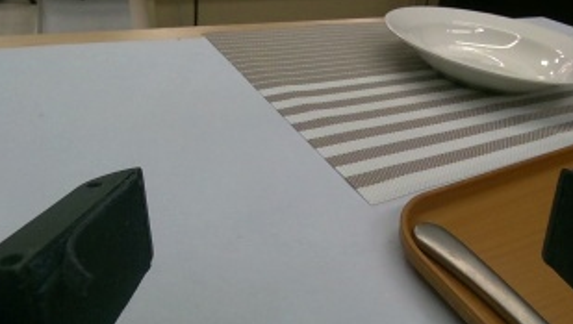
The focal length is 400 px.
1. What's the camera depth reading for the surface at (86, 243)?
69 mm
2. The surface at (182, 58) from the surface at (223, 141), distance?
145 mm
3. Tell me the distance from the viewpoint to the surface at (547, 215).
215 mm
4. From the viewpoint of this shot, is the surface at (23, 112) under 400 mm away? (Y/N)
Y
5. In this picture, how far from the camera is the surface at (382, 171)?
245 mm
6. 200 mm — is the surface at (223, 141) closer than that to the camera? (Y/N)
N
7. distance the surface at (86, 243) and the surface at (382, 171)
200 mm
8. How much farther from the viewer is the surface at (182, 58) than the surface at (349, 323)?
213 mm
